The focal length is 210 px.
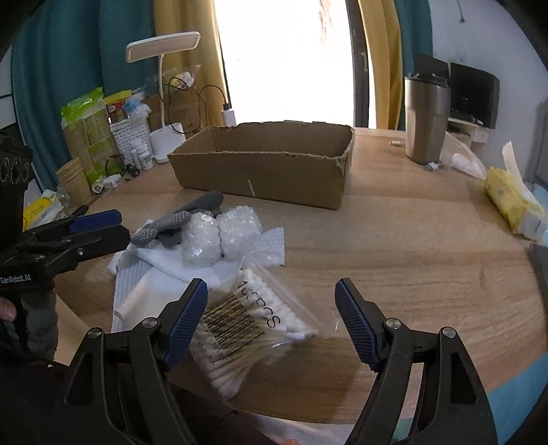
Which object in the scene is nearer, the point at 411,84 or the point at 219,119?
the point at 411,84

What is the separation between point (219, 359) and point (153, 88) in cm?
78.9

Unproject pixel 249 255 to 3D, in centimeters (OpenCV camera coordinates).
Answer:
(-1.7, 2.5, 17.1)

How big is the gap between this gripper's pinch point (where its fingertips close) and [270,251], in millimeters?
57

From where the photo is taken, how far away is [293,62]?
1.012m

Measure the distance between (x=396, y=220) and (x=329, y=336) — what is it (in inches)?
5.97

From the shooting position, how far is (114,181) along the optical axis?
40.0 centimetres

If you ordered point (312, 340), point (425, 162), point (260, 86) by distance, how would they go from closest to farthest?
point (312, 340), point (425, 162), point (260, 86)

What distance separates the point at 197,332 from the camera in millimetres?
111

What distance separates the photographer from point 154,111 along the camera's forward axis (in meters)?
0.477

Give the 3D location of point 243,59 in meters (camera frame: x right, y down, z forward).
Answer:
(-0.170, -1.036, 1.029)

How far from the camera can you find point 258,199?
0.275m

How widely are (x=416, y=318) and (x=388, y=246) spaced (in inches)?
3.15

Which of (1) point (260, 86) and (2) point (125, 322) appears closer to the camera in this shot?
(2) point (125, 322)

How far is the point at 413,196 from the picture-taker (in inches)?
9.29

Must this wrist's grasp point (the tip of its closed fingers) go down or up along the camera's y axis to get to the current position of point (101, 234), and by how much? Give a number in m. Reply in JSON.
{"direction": "up", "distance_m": 0.029}

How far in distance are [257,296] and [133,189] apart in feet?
1.291

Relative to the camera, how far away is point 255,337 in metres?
0.111

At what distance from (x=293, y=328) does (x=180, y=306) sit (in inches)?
2.57

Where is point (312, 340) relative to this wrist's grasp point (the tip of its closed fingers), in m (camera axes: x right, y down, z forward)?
(0.028, 0.045, 0.001)

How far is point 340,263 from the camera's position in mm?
180

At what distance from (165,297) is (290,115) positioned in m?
1.434

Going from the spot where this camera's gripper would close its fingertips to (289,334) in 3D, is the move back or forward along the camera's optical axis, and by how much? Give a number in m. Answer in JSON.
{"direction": "back", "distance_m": 0.018}

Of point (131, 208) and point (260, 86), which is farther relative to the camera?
point (260, 86)

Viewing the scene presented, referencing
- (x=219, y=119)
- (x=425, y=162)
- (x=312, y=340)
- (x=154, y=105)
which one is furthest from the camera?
(x=219, y=119)

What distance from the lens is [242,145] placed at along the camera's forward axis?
36.4 centimetres

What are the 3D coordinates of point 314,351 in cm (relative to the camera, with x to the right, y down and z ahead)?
(3.0, 8.7, 12.4)
